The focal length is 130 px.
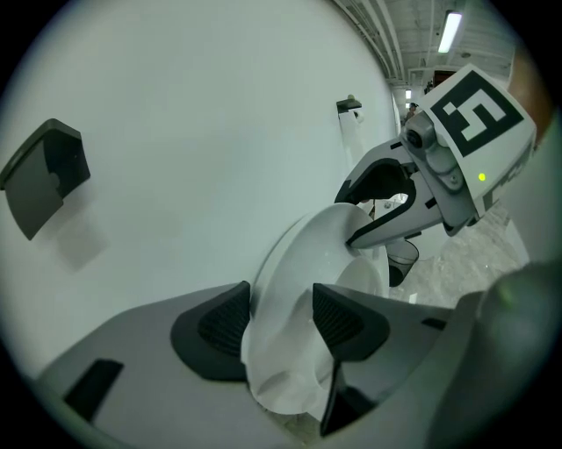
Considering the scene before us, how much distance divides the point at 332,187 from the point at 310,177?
200mm

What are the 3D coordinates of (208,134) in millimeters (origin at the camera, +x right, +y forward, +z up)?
(-163, 248, 201)

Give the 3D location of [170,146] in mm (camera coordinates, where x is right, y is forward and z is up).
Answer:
(-226, 204, 157)

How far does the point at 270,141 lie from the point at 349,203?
32.3cm

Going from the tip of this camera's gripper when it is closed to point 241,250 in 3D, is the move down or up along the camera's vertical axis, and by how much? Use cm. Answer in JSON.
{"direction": "down", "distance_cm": 3.0}

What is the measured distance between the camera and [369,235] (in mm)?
112

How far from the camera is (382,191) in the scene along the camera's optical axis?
145mm

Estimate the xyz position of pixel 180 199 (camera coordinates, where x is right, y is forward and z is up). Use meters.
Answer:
(-0.216, 0.246, 0.050)

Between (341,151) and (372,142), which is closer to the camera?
(341,151)

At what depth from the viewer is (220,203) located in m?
0.310

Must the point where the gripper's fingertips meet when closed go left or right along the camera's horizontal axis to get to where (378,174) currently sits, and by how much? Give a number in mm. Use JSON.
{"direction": "right", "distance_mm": 106}

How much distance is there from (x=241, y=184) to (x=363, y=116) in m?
0.787

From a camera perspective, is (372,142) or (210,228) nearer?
(210,228)

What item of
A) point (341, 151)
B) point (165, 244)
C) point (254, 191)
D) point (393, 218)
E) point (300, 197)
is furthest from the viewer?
point (341, 151)

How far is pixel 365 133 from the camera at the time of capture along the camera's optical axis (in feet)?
2.685

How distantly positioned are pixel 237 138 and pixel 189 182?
6.42 inches

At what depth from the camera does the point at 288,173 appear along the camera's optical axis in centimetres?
43.1

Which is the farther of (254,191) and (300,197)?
(300,197)

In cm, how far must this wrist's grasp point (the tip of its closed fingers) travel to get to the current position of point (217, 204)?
27.0

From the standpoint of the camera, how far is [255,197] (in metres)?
0.373

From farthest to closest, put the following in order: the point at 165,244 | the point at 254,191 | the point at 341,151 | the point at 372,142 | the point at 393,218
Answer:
the point at 372,142
the point at 341,151
the point at 254,191
the point at 165,244
the point at 393,218

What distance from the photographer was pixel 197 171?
0.838ft

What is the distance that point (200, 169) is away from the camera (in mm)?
259

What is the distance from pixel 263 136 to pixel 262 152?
0.157 feet

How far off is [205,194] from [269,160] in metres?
0.206

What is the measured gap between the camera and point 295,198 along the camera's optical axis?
48.2 cm

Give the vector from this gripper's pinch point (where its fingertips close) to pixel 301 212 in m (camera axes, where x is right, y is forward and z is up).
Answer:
(0.078, 0.407, 0.092)
